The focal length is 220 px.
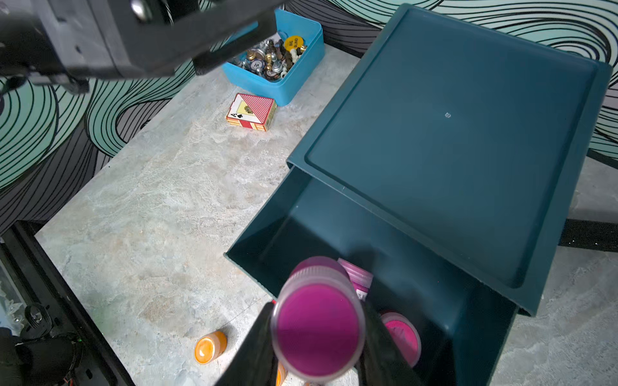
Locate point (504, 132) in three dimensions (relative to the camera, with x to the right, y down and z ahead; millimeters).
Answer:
(148, -42, 168)

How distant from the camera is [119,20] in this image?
0.268ft

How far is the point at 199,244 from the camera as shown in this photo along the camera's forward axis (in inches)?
15.73

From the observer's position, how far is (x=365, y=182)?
0.550ft

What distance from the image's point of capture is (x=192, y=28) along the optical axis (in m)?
0.092

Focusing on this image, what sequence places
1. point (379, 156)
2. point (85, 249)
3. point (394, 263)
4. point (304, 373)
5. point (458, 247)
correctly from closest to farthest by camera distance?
point (304, 373) < point (458, 247) < point (379, 156) < point (394, 263) < point (85, 249)

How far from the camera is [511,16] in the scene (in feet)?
1.107

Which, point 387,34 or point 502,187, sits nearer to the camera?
point 502,187

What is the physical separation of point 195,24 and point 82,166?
2.105 feet

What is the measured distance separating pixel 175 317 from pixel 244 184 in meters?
0.241

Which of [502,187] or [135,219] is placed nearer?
[502,187]

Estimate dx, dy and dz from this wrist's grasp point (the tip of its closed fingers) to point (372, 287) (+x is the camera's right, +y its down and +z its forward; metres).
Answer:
(0.056, 0.035, 0.111)

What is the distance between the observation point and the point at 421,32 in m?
0.213

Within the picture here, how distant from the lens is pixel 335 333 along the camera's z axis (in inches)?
2.63

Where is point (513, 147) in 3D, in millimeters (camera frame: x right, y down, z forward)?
(152, -31, 164)

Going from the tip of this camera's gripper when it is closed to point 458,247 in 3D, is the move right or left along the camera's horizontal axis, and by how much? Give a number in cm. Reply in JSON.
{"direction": "right", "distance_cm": 9.6}

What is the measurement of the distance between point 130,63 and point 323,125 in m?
0.130

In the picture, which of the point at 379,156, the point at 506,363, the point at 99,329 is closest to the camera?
the point at 379,156

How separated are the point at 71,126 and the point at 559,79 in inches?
30.54

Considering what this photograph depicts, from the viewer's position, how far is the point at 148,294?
38.0cm

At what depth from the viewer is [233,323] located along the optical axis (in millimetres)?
348

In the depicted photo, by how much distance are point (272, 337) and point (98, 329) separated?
50.0 cm

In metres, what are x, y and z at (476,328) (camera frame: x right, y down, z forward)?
(0.122, 0.097, 0.162)

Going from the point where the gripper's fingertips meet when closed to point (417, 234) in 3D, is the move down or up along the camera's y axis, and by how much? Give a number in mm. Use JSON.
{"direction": "up", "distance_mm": 23}

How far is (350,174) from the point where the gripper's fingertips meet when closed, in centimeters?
10.3

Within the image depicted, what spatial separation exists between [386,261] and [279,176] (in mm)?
272
